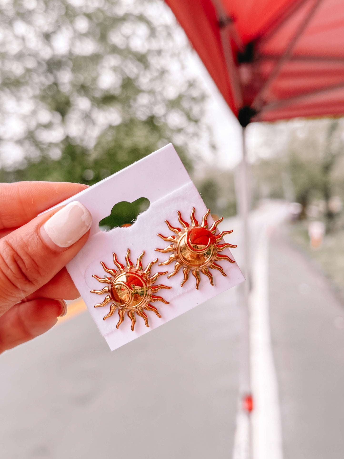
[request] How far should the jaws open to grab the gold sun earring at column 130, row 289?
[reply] 2.6 centimeters
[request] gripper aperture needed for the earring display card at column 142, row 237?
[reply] 4.8 centimeters
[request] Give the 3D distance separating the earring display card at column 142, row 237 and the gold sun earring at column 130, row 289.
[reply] 1.8 centimeters
